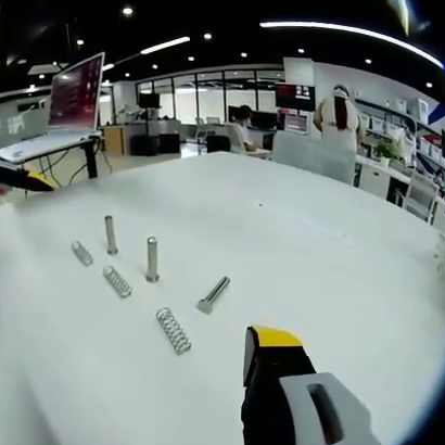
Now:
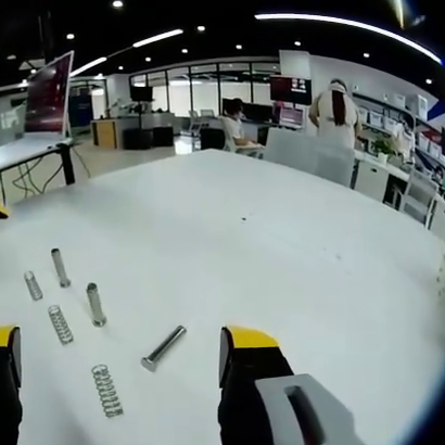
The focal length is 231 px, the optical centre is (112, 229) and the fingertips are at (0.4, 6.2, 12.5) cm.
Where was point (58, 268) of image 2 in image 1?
[108, 236]
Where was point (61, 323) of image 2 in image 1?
[118, 280]
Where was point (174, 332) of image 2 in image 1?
[221, 281]
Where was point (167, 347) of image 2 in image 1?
[218, 294]
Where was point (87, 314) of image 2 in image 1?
[140, 272]
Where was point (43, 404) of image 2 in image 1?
[109, 351]
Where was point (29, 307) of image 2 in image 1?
[80, 272]
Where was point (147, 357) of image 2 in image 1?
[204, 299]
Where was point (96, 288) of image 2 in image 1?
[155, 242]
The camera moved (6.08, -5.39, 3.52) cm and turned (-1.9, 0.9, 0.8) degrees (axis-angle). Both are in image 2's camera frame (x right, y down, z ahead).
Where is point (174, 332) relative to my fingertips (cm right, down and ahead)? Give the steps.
Match in image 1: (221, 281)
Lens distortion: too large to triangulate
Depth by eye ≈ 21.5 cm
Right of the camera ≈ 6.4 cm
Down from the camera ≈ 10.7 cm
Offset = (right, down, depth) - fingertips = (6.4, 10.7, 21.5) - (0.4, 6.2, 12.5) = (6.0, 4.5, 9.0) cm
Is that point where the fingertips would close? no
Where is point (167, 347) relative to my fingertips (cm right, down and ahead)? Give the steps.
Match in image 1: (218, 294)
Lens distortion: too large to triangulate
Depth by eye ≈ 20.2 cm
Right of the camera ≈ 5.5 cm
Down from the camera ≈ 11.7 cm
Offset = (right, down, depth) - fingertips = (5.5, 11.7, 20.2) - (0.4, 6.2, 12.5) = (5.1, 5.5, 7.7) cm
Is that point where the fingertips would close? no
